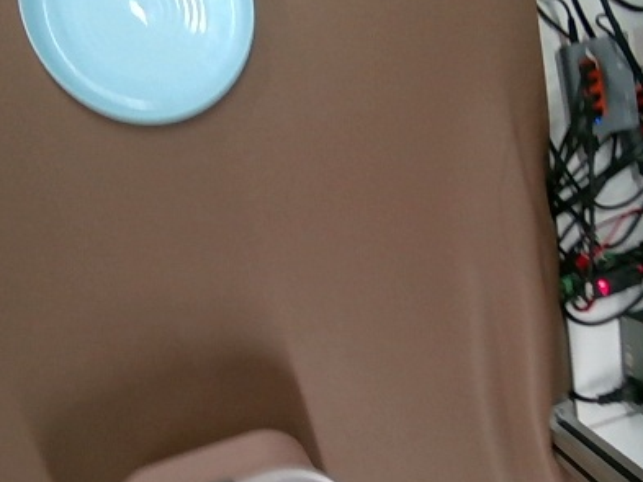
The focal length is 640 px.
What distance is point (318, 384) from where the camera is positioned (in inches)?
25.65

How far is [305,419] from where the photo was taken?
0.654m

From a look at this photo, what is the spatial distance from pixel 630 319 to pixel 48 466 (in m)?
0.647

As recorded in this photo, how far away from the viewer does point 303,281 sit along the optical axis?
63.2cm

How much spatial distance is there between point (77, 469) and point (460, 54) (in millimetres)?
553

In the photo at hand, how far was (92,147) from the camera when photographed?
1.889ft

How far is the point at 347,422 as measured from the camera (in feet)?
2.183

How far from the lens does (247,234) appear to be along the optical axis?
0.614 metres

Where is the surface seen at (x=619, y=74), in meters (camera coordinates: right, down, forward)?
(0.310, -0.173, 0.659)

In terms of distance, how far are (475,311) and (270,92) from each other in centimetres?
30.9

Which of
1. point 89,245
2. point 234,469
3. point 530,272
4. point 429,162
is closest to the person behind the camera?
point 234,469

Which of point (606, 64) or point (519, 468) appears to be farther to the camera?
point (519, 468)

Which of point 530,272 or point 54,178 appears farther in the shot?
point 530,272

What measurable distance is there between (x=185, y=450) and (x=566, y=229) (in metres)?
0.469

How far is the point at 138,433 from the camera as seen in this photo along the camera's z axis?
0.622 metres

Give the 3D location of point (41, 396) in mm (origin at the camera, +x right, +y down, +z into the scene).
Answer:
(-263, 147, 598)

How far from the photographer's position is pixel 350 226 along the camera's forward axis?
63.3cm

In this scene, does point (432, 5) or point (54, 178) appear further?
point (432, 5)

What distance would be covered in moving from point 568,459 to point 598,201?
29.7 centimetres

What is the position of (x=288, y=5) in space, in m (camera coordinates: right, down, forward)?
(-0.028, -0.209, 0.591)

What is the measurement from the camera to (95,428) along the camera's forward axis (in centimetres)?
61.3

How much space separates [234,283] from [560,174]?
1.178 ft

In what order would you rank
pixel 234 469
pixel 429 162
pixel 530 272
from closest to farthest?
1. pixel 234 469
2. pixel 429 162
3. pixel 530 272
